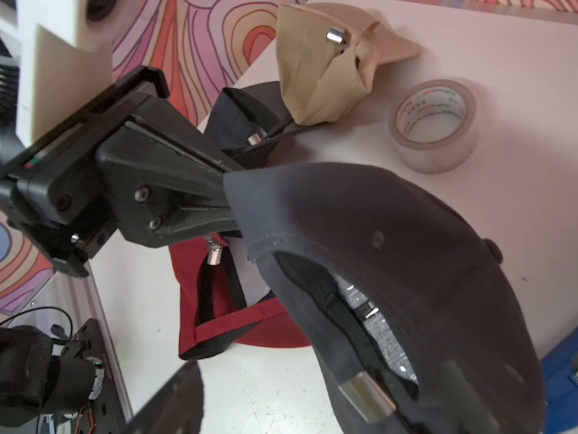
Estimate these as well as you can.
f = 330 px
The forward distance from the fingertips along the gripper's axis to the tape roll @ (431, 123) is 364 mm.
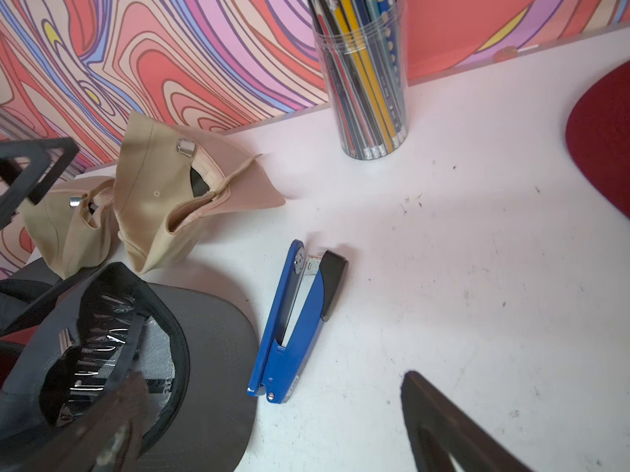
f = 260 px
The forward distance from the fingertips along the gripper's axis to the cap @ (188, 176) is 298 mm.
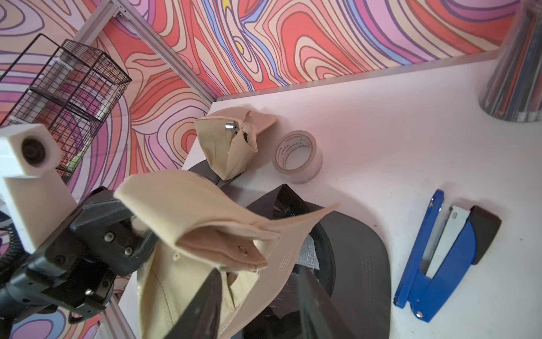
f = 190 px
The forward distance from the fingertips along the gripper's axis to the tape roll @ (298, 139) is 344 mm.
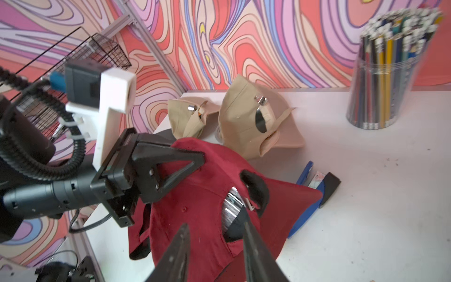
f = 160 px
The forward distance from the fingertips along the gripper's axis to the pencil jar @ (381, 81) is 226 mm.
